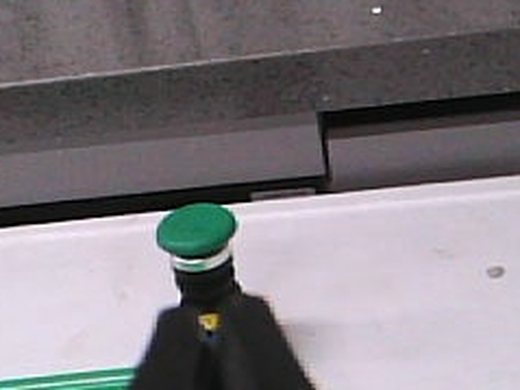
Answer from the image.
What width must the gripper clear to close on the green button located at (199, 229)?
About 0.036 metres, judging by the image.

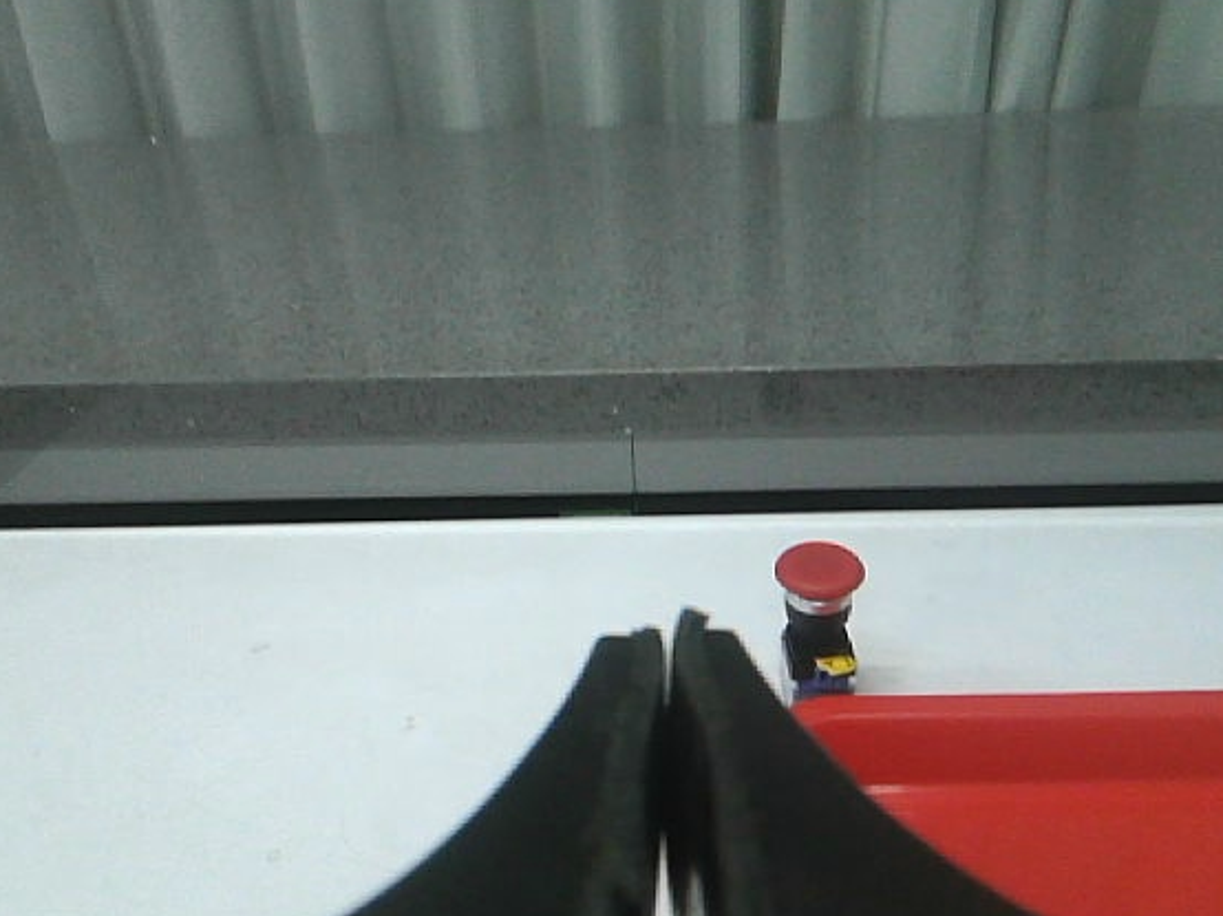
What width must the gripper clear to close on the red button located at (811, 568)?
About 0.038 metres, judging by the image.

